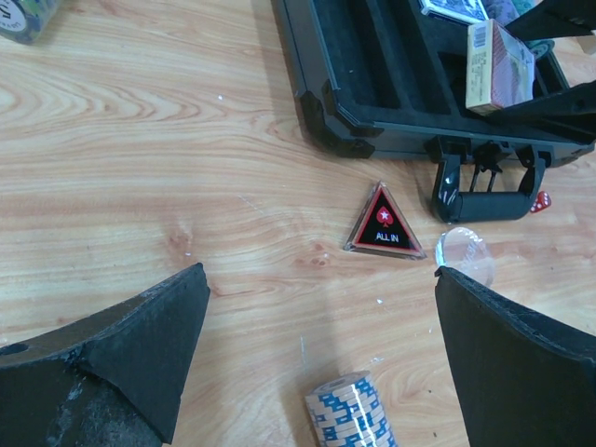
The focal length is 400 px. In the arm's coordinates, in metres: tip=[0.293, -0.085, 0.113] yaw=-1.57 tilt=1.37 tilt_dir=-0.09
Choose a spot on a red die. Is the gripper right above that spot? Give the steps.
Red die: pixel (543, 199)
Spot straight below the gripper: (243, 328)
Offset right in the picture ≈ 0.292 m
Offset up in the picture ≈ 0.157 m
Picture right, in the arm's axes = (cos(yaw), sin(yaw)) = (cos(-1.57), sin(-1.57)) = (0.001, -1.000)
Picture up, in the arm's axes = (-sin(yaw), cos(yaw)) = (1.000, 0.001)
Move = offset right × picture right + offset up × picture up = 0.292 × (0.001, -1.000) + 0.157 × (1.000, 0.001) = (0.157, -0.292) m
Goal = tip + move = (0.293, -0.085) + (0.157, -0.292) = (0.450, -0.377) m
Distance to move = √(0.157² + (-0.292)²) = 0.332 m
Lined up (within 0.02 m)? 0.332 ≥ 0.02, so no
